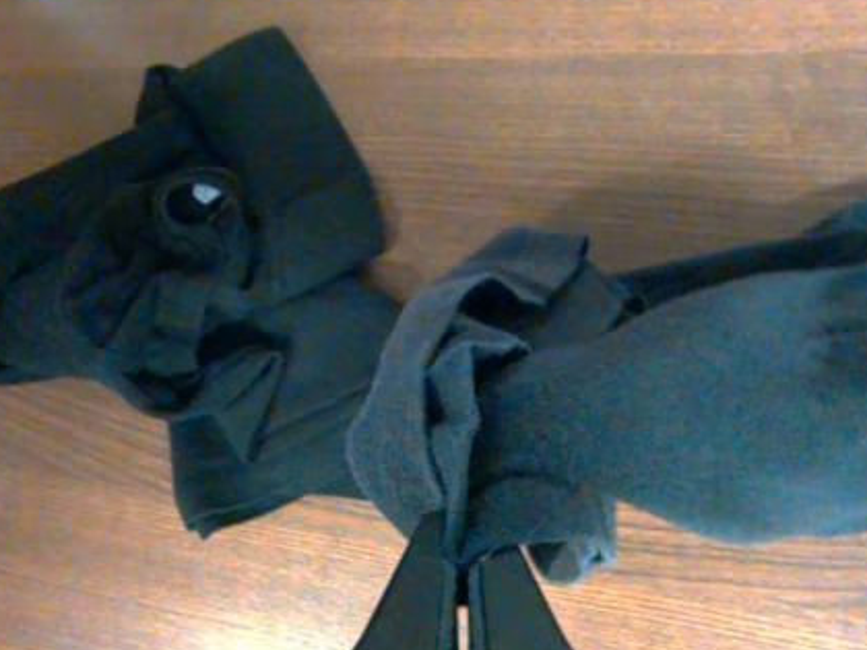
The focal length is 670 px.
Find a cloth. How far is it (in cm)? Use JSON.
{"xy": [149, 275], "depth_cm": 33.3}
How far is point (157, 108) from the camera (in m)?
0.404
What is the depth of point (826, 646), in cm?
28.2
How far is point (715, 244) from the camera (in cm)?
33.4
